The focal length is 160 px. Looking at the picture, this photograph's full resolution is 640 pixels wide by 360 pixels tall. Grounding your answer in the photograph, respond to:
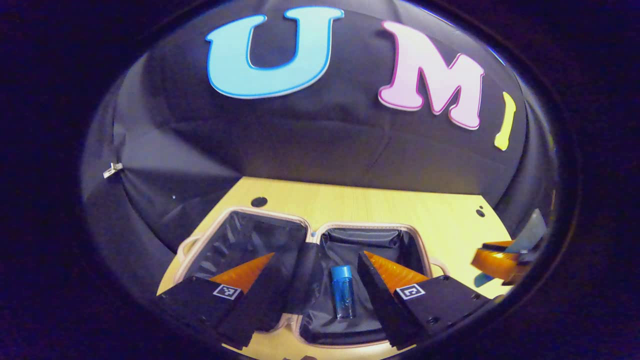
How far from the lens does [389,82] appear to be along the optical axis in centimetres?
24.8

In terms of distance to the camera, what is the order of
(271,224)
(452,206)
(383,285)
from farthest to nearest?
(452,206)
(271,224)
(383,285)

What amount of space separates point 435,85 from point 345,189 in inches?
18.59

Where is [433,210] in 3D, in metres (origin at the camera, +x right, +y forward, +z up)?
(0.410, 0.460, -0.112)

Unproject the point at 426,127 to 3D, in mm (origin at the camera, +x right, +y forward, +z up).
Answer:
(271, 317, 160)

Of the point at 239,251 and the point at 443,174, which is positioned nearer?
the point at 239,251

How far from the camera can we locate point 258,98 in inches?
11.84

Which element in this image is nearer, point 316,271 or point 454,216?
point 316,271

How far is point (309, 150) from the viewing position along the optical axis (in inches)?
16.95

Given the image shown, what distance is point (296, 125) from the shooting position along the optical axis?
0.366 metres

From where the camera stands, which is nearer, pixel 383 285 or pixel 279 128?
pixel 383 285

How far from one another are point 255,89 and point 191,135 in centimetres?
32.5

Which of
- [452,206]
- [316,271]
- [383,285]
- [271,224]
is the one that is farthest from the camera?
[452,206]

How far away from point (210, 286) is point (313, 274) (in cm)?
21.7

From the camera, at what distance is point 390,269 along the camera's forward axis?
0.106 meters

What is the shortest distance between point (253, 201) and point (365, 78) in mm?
512

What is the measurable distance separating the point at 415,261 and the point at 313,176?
0.408 metres

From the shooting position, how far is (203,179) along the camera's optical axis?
519mm

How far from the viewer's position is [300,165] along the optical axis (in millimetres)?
487

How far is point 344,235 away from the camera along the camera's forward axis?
1.103 feet

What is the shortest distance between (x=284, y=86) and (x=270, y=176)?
0.373 m

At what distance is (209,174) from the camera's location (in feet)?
1.724

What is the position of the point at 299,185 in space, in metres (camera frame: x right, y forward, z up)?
(-0.074, 0.585, -0.012)
